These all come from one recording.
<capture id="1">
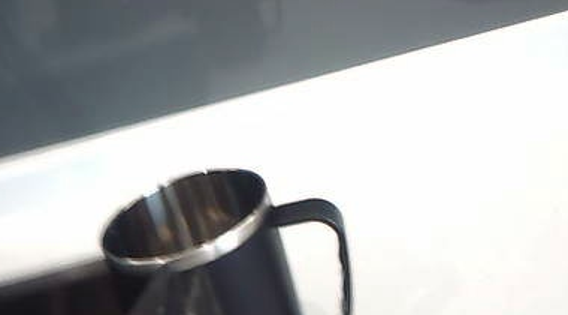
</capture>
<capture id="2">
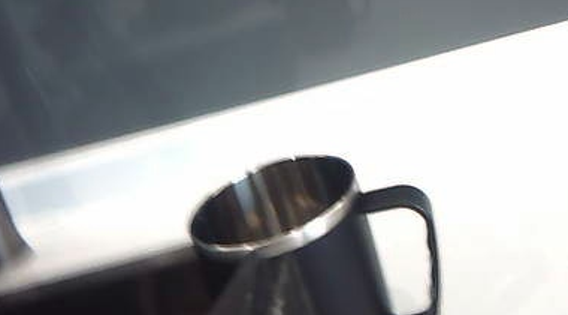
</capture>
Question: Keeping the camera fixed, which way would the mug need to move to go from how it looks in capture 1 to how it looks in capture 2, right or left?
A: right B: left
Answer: A

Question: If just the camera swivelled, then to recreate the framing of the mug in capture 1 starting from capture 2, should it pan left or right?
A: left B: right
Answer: B

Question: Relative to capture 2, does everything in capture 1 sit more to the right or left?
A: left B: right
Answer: A

